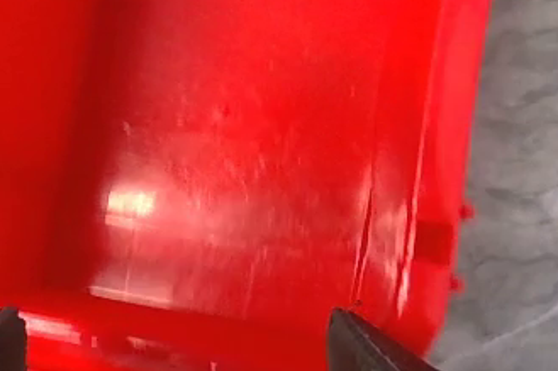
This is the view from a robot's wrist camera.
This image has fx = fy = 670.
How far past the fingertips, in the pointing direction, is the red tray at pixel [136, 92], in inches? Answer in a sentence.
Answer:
Depth-wise, along the approach, the red tray at pixel [136, 92] lies in front of the fingers by 4 inches.
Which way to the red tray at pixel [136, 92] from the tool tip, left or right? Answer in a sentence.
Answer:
To center on the red tray at pixel [136, 92], the arm must translate left.
